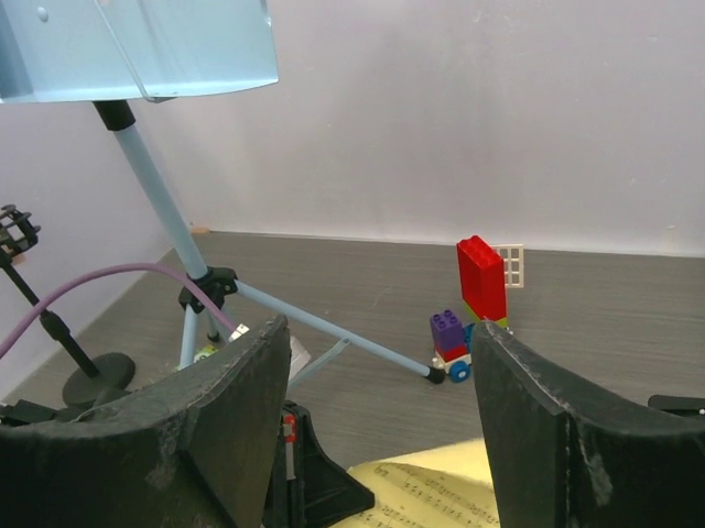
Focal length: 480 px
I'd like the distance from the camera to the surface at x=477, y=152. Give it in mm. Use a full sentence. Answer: Along the camera's viewing axis, the surface at x=477, y=152 is 782 mm out.
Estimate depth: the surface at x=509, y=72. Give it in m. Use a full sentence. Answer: Along the camera's viewing axis, the surface at x=509, y=72 is 0.692 m out.
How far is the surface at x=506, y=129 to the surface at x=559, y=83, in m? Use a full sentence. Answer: distance from the surface at x=506, y=129 to the surface at x=559, y=83 is roughly 0.102 m
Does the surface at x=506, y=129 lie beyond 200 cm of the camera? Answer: No
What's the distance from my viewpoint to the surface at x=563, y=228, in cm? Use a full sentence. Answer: In this image, the depth of the surface at x=563, y=228 is roughly 79.8 cm.
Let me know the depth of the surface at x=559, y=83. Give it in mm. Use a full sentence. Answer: Relative to the camera, the surface at x=559, y=83 sits at a depth of 673 mm.
